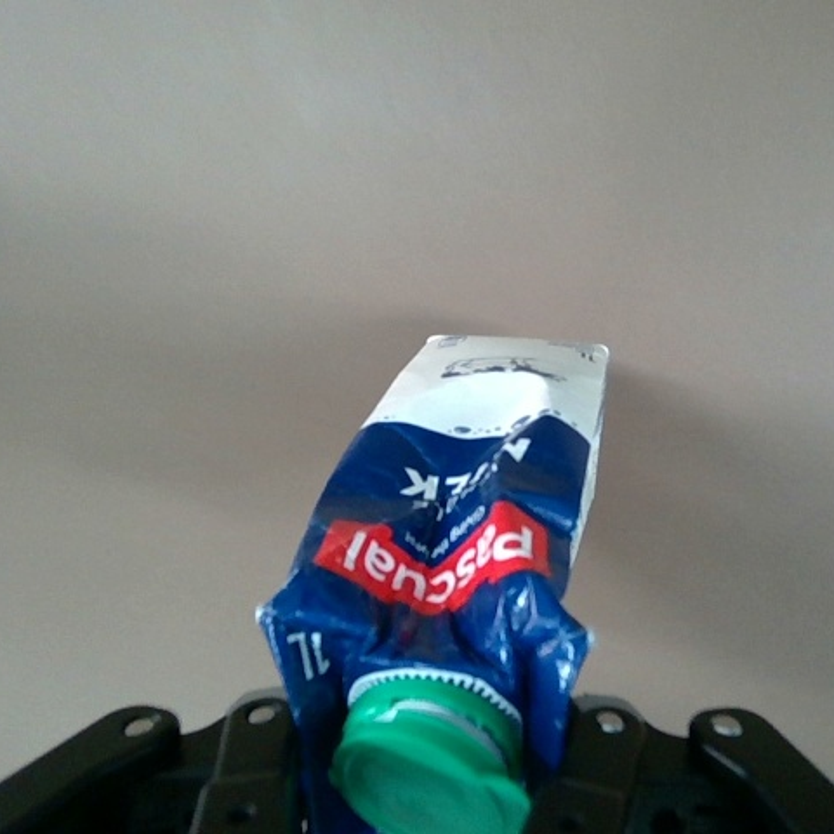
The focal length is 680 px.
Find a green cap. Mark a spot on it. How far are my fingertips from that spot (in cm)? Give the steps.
Where the fingertips would meet: pixel (441, 664), depth: about 16.4 cm
Green cap: pixel (430, 754), depth: about 10.3 cm
Forward = object depth - fingertip depth = 10.3 - 16.4 = -6.1 cm
Right of the fingertips: about 0.2 cm
Down from the fingertips: about -0.8 cm
Straight-line distance = sqrt(forward^2 + right^2 + down^2) = sqrt((-6.1)^2 + 0.2^2 + (-0.8)^2) = 6.2 cm
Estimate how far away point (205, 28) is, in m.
0.337
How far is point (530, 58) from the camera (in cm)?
32.3
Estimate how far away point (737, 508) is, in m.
0.367
